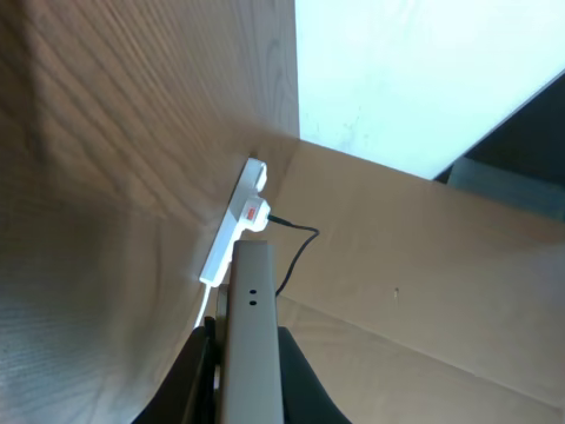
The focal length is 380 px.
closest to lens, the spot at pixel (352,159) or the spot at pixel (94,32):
spot at pixel (94,32)
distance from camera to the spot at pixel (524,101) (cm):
61.5
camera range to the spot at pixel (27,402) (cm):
25.6
